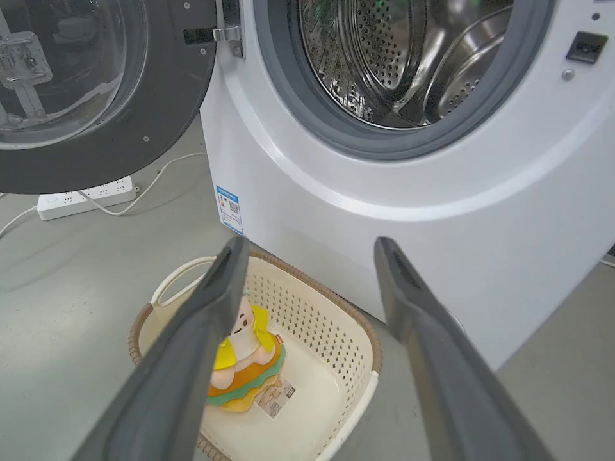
<question>Quick one: depth of the door at pixel 86,161? Measure in centimeters. Digits only.</question>
<answer>43.9</answer>
<question>So how far away from us is the cream basket at pixel 342,333 in this picture? Measure in centimeters. Digits only.</question>
<answer>46.0</answer>
<question>How far is the surface at 468,218 from me, looking through this camera? Measure in centimeters. Digits only.</question>
<answer>35.7</answer>
<question>From where the camera stands, is the surface at 241,371 or the surface at 58,212 closer?</question>
<answer>surface at 241,371</answer>
